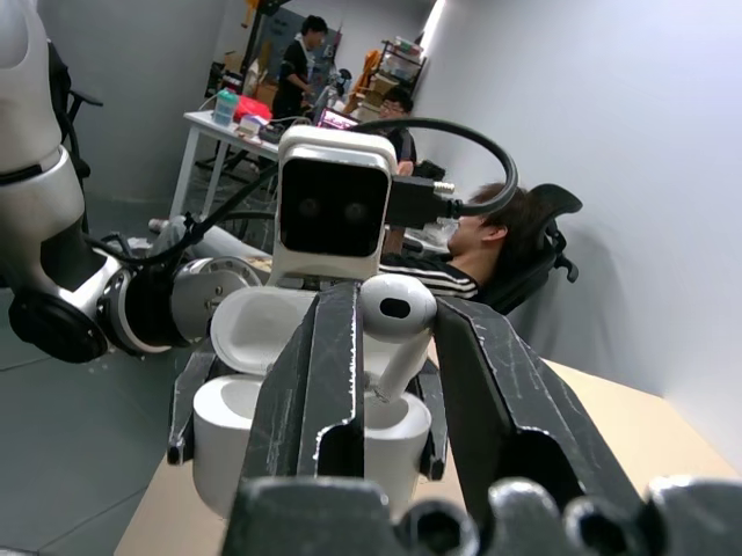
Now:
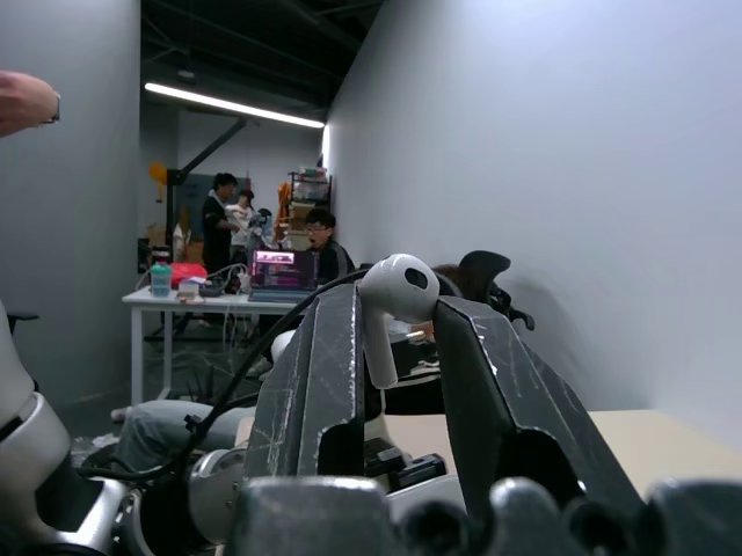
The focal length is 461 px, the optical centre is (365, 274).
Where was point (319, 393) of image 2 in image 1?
on the gripper
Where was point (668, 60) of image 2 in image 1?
out of view
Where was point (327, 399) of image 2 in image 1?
on the gripper
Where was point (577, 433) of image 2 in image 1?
on the gripper
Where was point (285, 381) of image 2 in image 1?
on the gripper
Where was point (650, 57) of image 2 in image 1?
out of view
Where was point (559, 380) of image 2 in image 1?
on the gripper
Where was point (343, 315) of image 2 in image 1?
on the gripper
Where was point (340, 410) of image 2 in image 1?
on the gripper
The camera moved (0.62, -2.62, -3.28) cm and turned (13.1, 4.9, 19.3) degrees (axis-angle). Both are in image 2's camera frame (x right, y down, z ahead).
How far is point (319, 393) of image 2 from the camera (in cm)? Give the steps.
In image 1: it moves with the camera, so can't triangulate
Estimated depth ≈ 6.3 cm
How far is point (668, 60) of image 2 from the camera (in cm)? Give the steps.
In image 1: out of view, so can't triangulate
Estimated depth ≈ 86.8 cm
